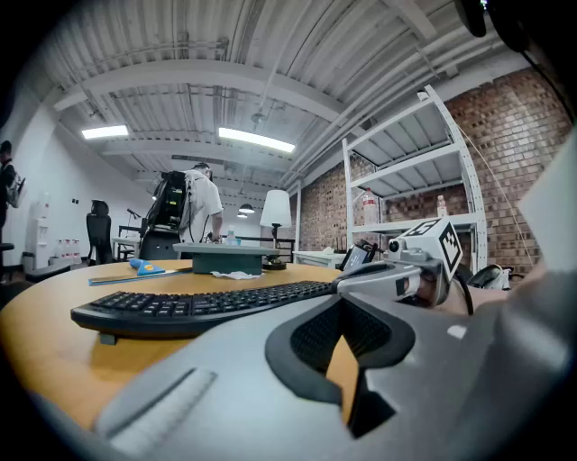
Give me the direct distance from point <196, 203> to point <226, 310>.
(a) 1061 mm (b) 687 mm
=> (a) 1061 mm
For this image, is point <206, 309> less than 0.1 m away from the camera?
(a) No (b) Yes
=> (a) No
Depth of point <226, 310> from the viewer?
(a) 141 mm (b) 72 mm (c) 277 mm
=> (a) 141 mm
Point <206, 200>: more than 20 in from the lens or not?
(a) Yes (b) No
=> (a) Yes
